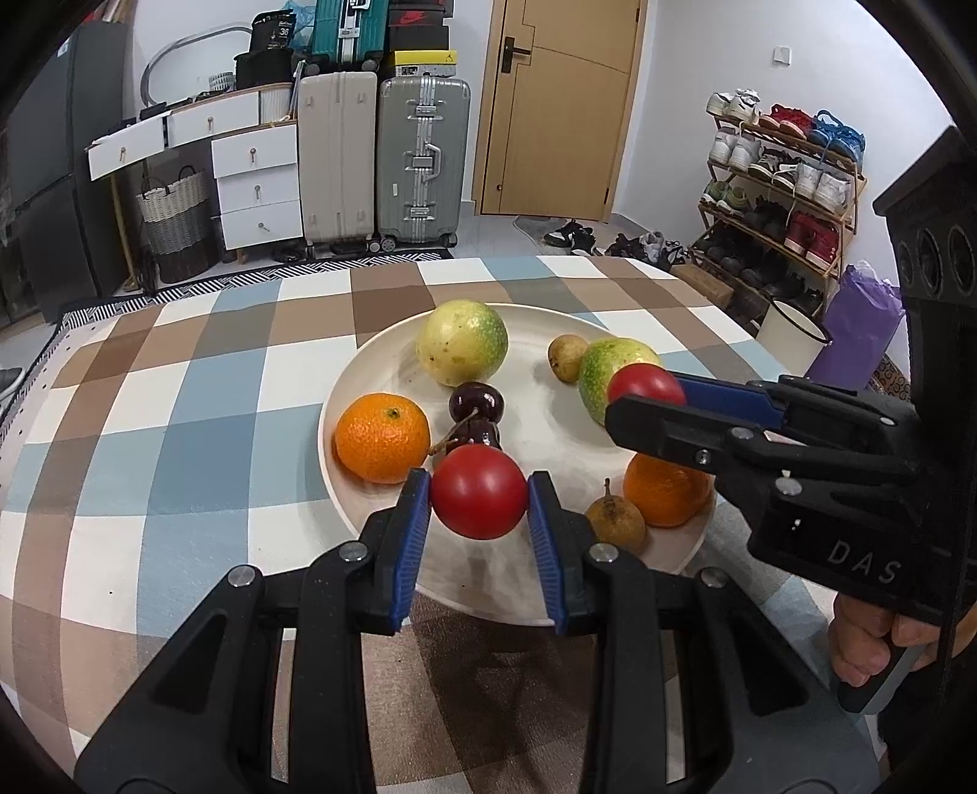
Under the convention that brightness falls off with distance from the lens in a depth image, which object shows up more dimly, the yellow-green fruit at 463,342 or the tomato at 480,491? Format: JSON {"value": "the yellow-green fruit"}
If a torch held at the camera lights two identical objects, which ends up lit more strongly, the yellow-green fruit at 463,342 or the tomato at 480,491? Format: JSON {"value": "the tomato"}
